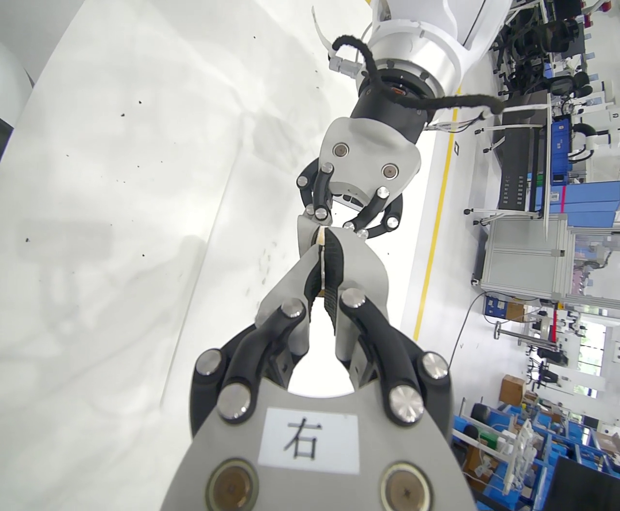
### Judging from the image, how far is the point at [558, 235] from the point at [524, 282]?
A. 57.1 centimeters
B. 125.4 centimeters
A

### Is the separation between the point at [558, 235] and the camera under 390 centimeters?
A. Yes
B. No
A

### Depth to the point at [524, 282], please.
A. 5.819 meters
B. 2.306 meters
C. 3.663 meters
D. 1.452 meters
B

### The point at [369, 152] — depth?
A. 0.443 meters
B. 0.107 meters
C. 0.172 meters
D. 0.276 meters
C

